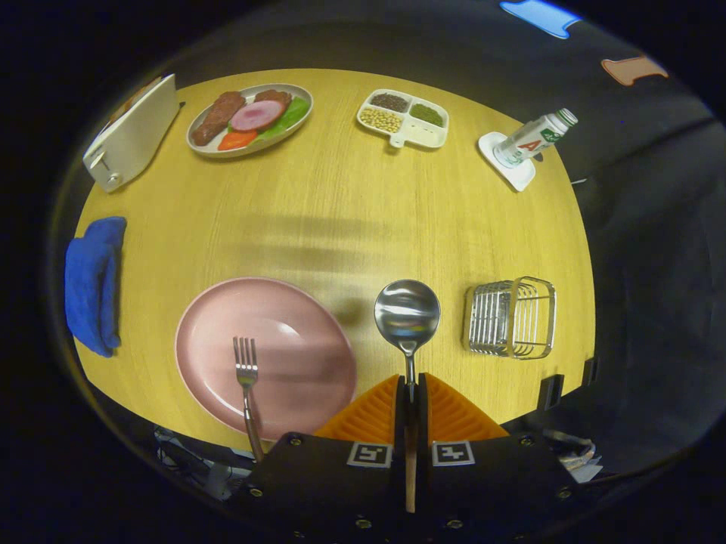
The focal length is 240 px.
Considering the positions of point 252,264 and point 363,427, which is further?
point 252,264

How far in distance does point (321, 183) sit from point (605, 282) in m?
0.877

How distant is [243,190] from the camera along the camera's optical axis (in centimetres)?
27.6

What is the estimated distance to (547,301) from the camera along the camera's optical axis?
1.114 ft

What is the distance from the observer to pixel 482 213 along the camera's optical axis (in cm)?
34.8

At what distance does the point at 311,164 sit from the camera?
30.2 centimetres

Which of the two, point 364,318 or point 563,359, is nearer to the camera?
point 364,318

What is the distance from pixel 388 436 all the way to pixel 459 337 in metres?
0.251

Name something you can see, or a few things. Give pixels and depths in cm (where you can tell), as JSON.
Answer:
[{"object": "spoon", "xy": [407, 312], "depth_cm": 14.3}, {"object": "wire cutlery holder", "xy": [511, 318]}, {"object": "pink plate", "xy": [302, 302], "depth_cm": 24.1}, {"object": "fork", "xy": [247, 377], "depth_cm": 22.3}]

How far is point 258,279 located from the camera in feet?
0.755

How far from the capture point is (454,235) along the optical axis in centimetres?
32.6

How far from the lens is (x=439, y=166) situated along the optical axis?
0.350 m

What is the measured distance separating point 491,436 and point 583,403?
108.4cm

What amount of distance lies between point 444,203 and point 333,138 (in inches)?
8.21

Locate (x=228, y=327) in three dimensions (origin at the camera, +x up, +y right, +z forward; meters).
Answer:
(-0.067, -0.152, 0.232)

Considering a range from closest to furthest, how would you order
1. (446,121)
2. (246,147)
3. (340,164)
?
(246,147) < (340,164) < (446,121)

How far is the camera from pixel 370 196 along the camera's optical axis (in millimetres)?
311

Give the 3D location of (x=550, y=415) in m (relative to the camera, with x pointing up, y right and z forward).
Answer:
(-0.791, 0.813, 0.668)
